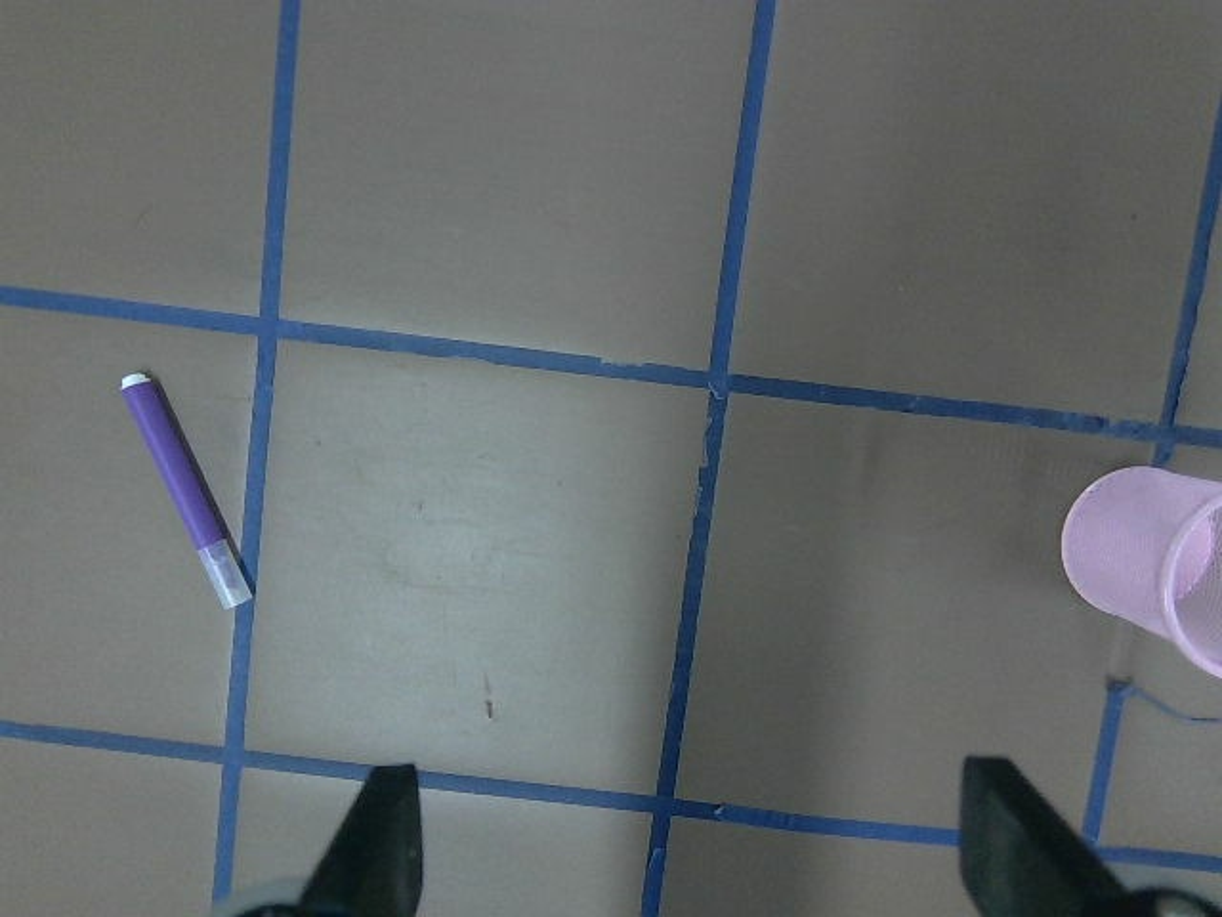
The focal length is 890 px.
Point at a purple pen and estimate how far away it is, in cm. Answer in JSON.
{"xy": [142, 392], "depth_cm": 46.4}
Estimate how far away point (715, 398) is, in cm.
47.3
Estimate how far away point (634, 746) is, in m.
0.494
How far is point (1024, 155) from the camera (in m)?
0.460
